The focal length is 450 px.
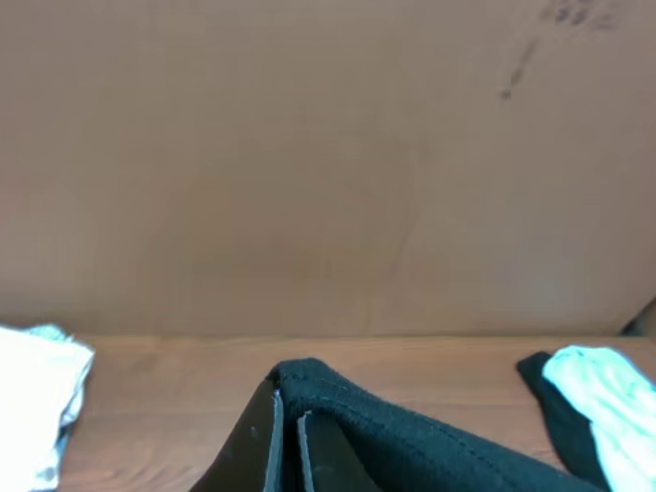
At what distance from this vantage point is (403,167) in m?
0.651

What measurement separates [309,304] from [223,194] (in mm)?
281

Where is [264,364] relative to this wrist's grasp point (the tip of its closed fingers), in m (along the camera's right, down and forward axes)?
(-0.108, 0.180, 0.703)

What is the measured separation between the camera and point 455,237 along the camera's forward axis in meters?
0.767

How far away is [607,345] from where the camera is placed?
103.5 cm

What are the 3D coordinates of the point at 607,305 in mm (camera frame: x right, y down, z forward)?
(598, 128, 996)

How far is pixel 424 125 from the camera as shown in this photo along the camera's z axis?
610 millimetres

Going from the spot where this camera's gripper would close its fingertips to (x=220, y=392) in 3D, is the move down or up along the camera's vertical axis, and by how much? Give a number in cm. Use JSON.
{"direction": "down", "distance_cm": 21.1}

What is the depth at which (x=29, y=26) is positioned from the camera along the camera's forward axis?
440mm

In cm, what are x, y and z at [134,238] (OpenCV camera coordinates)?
(-29.0, -1.1, 64.5)

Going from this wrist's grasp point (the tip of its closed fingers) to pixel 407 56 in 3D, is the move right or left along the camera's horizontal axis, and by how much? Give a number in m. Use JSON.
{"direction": "right", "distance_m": 0.103}

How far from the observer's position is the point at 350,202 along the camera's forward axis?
2.221 feet

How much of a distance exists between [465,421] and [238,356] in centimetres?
41.5

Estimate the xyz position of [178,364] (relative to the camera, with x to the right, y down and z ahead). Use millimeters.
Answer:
(-263, 207, 758)

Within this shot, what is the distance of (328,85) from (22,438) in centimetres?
57.7

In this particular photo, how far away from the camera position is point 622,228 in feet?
2.739

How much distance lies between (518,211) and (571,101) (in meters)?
0.189

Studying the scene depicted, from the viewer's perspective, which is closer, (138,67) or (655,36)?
(138,67)

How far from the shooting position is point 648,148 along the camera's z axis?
2.353 feet

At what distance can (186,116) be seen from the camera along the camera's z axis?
1.768 feet

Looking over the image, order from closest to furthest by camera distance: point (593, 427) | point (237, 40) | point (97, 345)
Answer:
1. point (237, 40)
2. point (97, 345)
3. point (593, 427)

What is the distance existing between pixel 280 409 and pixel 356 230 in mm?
639

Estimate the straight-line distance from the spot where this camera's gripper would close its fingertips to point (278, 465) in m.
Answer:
0.031

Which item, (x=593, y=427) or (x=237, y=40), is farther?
(x=593, y=427)

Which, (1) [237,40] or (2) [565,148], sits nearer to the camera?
(1) [237,40]

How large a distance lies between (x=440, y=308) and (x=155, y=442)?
564 mm

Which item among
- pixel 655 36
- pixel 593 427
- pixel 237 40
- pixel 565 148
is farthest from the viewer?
pixel 593 427
